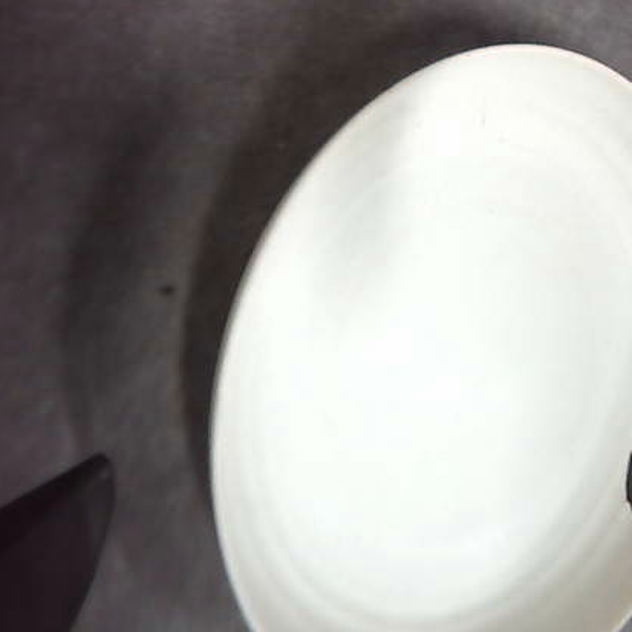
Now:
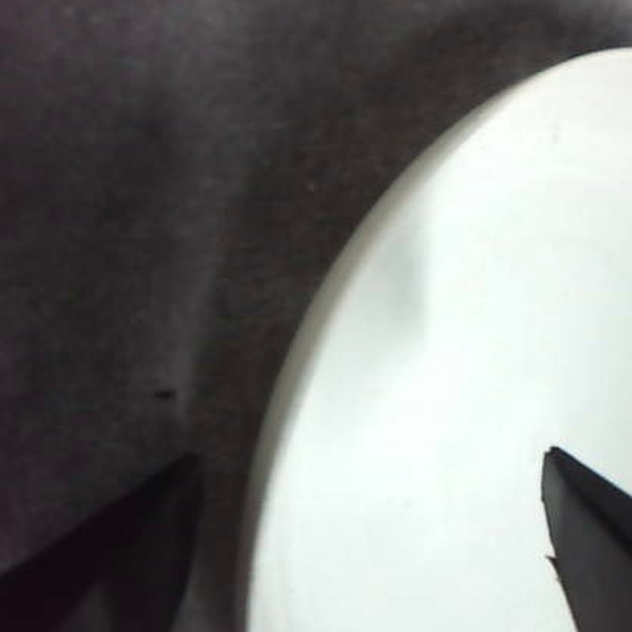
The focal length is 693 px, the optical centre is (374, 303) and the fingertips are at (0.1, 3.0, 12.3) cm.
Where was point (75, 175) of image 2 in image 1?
[110, 125]
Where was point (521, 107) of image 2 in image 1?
[443, 90]
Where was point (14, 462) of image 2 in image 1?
[61, 322]
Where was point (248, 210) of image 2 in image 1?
[233, 160]
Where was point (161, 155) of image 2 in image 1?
[170, 115]
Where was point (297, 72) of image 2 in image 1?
[272, 63]
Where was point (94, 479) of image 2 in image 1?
[115, 343]
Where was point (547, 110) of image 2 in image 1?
[471, 96]
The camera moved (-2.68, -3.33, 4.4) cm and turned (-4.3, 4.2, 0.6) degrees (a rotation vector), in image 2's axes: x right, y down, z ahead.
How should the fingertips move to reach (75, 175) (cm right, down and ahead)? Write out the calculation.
Match in image 1: (110, 125)
Lens distortion: small
Corrected for the turn = (110, 125) rotated by (4.3, -4.2, -0.6) degrees = (41, 65)
Disparity in y = 65 - 175 = -110 px
Pixels from centre = 65 - 303 = -238 px
Depth = (focal length * move down - pixels from centre * move ahead) / disparity = (693 * (-3.33) - (-238) * 4.4) / (-110) = (-2307.69 - (-1047.2)) / (-110) = -1260.49 / (-110) = 11.5 cm
Right of the camera = (x - centre x) * depth / focal length = (75 - 374) * 11.5 / 693 = -5.0 cm
Down from the camera = (y - centre y) * depth / focal length = (175 - 303) * 11.5 / 693 = -2.1 cm
Offset = (right, down, depth) - fingertips = (-5.0, -2.1, 11.5) - (0.1, 3.0, 12.3) = (-5.1, -5.1, -0.8) cm
Between the fingers? no
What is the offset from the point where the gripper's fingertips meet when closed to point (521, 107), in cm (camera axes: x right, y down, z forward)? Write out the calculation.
Match in image 1: (443, 90)
Lens distortion: small
Corrected for the turn = (443, 90) rotated by (4.3, -4.2, -0.6) degrees = (391, 32)
Disparity in x = 391 - 521 = -130 px
Pixels from centre = 391 - 374 = 17 px
Depth = (focal length * move right - pixels from centre * move ahead) / disparity = (693 * (-2.68) - 17 * 4.4) / (-130) = (-1857.24 - 74.8) / (-130) = -1932.04 / (-130) = 14.9 cm
Right of the camera = (x - centre x) * depth / focal length = (521 - 374) * 14.9 / 693 = 3.2 cm
Down from the camera = (y - centre y) * depth / focal length = (107 - 303) * 14.9 / 693 = -4.2 cm
Offset = (right, down, depth) - fingertips = (3.2, -4.2, 14.9) - (0.1, 3.0, 12.3) = (3.1, -7.2, 2.6) cm
Between the fingers? no
